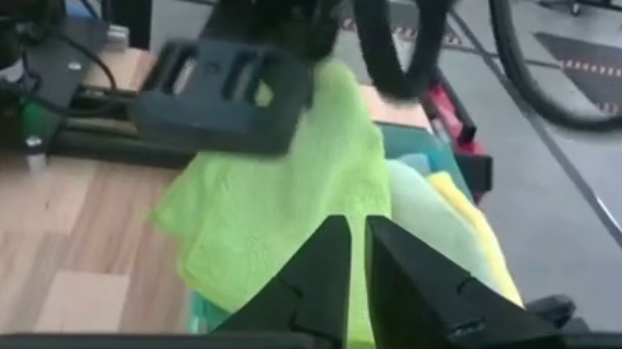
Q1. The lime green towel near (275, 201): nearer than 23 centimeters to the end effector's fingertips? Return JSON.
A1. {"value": true}

